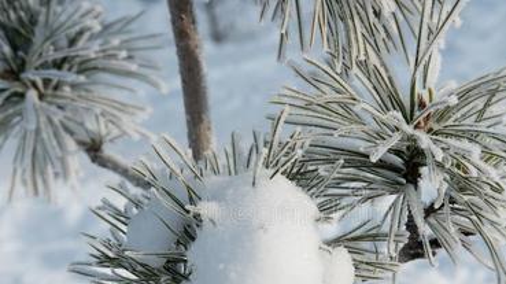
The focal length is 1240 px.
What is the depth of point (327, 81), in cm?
55.0
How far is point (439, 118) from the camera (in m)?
0.55
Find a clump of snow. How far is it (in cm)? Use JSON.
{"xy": [262, 273], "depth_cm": 49.5}
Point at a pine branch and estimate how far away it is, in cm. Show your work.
Pixel: (114, 165)
Edges: (82, 144), (148, 187)
Apparent size = sqrt((148 - 82)^2 + (187 - 144)^2) = 79 px
True size: about 4.7 cm
Depth = focal length * true size / apparent size = 1240 * 4.7 / 79 = 73.8 cm
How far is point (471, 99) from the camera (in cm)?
54.5
